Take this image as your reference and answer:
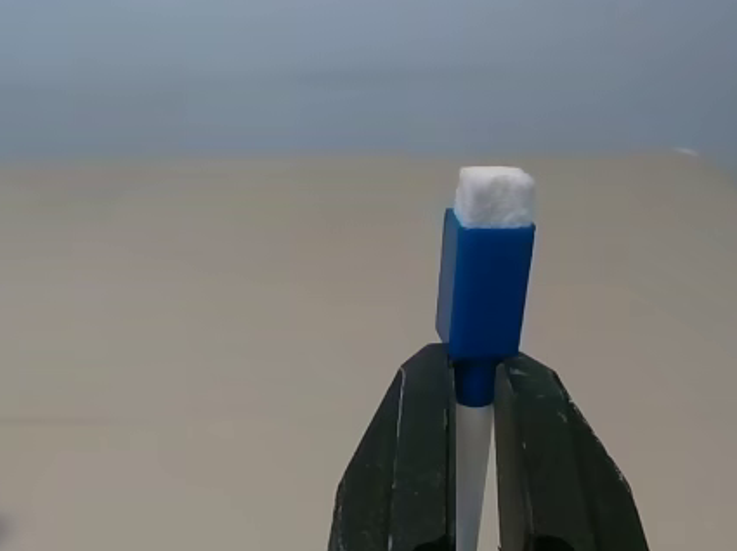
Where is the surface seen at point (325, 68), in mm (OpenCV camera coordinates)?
(-78, -382, 1284)

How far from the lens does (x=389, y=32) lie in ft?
4.092

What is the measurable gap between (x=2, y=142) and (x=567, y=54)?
1.111m

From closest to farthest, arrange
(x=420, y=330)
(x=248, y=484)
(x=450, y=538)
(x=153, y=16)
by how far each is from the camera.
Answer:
(x=450, y=538) < (x=248, y=484) < (x=420, y=330) < (x=153, y=16)

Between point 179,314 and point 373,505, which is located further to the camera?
point 179,314

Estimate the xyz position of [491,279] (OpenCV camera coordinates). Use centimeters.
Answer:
(2.0, 0.1, 11.0)

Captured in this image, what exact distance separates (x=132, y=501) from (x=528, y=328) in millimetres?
311

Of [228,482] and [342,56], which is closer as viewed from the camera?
[228,482]

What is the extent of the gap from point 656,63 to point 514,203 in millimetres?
1291

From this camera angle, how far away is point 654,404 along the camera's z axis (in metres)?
0.436

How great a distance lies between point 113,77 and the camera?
1321 mm

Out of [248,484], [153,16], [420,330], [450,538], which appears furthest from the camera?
[153,16]

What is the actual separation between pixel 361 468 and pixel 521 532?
0.074 feet

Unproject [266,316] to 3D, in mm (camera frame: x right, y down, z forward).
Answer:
(-84, 34, 572)

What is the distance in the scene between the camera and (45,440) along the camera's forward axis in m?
0.439

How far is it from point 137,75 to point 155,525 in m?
1.124

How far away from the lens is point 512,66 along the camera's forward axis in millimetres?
1257

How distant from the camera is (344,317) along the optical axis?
1.842ft

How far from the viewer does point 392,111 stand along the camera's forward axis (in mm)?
1312

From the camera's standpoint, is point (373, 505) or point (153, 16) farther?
point (153, 16)

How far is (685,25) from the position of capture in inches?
47.35

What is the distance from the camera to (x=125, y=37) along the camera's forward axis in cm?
128.6
